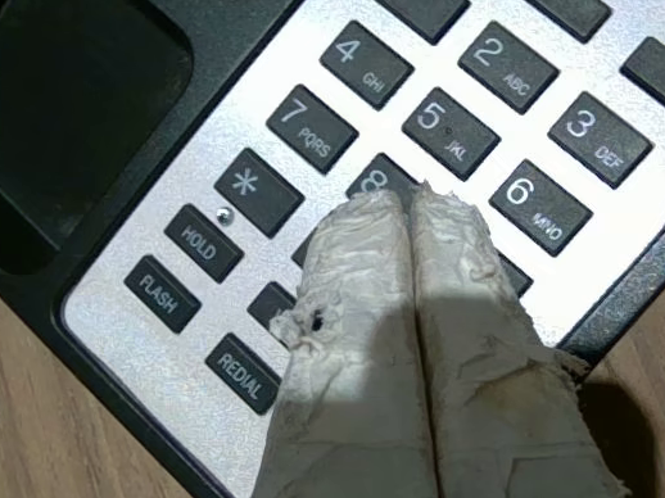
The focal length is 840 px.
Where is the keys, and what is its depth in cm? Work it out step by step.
Pixel: (452, 112)
Edge pixels: (418, 107), (481, 160)
Size in pixels = √((481 - 418)² + (160 - 107)²) = 82 px
Actual size ≈ 1.4 cm
Depth = focal length × actual size / size in pixels = 840 × 1.4 / 82 = 14.3 cm
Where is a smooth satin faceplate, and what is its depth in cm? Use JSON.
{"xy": [262, 108], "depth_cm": 15.3}
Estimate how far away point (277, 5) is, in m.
0.153
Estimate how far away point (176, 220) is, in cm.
15.5
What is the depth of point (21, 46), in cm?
17.8
